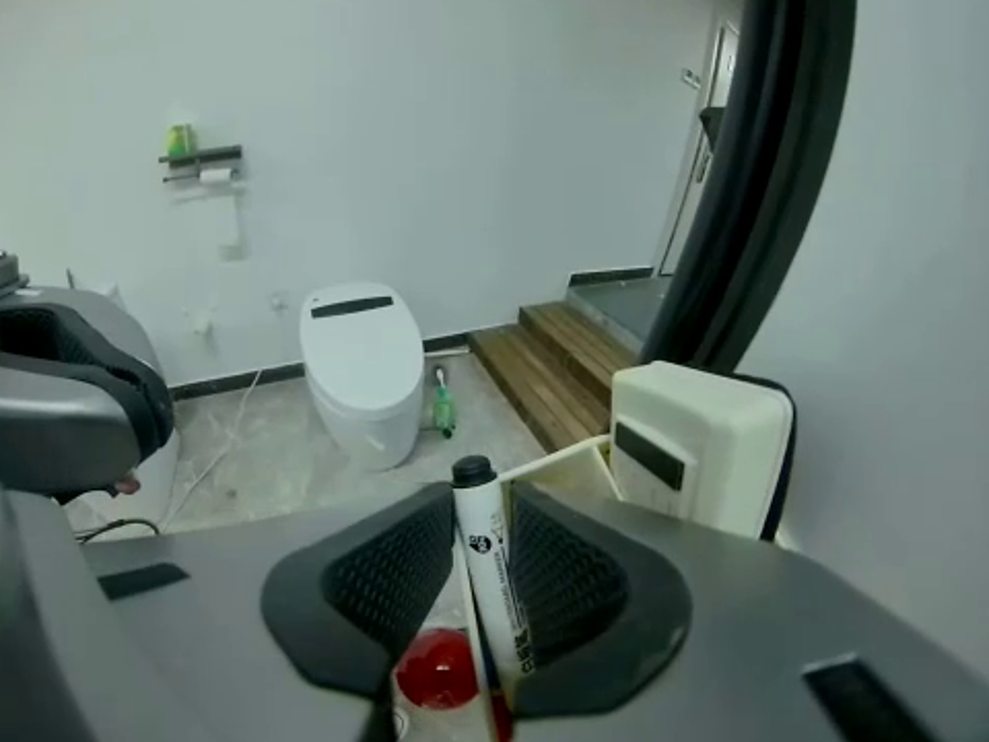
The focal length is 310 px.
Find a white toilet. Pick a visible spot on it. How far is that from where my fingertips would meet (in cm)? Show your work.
Where the fingertips would meet: pixel (460, 474), depth ≈ 10.7 cm
White toilet: pixel (363, 355), depth ≈ 95.8 cm
Ahead = object depth - fingertip depth = 95.8 - 10.7 = 85.1 cm
Right of the fingertips ≈ -36.5 cm
Down from the fingertips ≈ 3.5 cm
Total distance = √(ahead² + right² + down²) = √(85.1² + (-36.5)² + 3.5²) = 92.7 cm
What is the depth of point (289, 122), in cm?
91.3
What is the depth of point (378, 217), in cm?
125.6
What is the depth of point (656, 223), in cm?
205.5
